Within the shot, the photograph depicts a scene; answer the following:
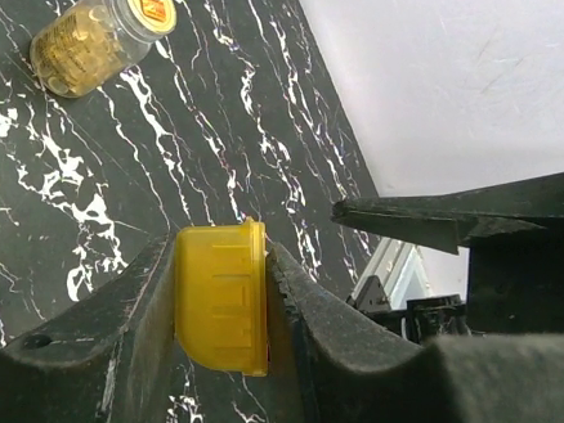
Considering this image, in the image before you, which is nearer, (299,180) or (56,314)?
(56,314)

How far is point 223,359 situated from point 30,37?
0.287m

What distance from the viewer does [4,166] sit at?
0.281 m

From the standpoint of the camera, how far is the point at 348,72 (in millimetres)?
760

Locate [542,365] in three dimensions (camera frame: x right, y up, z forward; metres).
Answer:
(0.017, -0.010, 0.035)

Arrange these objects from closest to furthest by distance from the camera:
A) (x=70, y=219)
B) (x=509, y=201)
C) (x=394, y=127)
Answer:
(x=509, y=201)
(x=70, y=219)
(x=394, y=127)

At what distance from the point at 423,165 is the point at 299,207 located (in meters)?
0.292

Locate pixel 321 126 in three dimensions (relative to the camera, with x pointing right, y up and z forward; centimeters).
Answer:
(5.1, 11.2, 66.9)

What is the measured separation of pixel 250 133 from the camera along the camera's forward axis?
1.699ft

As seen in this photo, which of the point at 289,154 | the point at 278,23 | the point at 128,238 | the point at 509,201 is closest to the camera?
the point at 509,201

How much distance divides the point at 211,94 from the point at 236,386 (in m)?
0.263

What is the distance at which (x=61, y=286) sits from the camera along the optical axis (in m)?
0.298

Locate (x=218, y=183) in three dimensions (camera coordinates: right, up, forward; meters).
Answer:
(-0.058, 0.026, 0.453)

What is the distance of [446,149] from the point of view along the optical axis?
756mm

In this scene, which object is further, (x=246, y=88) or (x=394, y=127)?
(x=394, y=127)

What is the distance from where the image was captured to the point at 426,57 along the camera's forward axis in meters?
0.713

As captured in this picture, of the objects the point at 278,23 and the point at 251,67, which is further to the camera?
the point at 278,23

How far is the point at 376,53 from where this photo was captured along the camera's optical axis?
738mm

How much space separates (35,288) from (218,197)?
196mm

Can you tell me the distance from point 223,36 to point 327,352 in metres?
0.497

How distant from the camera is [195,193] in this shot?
16.68 inches

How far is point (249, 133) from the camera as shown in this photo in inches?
20.29

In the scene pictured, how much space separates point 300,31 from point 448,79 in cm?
21.5
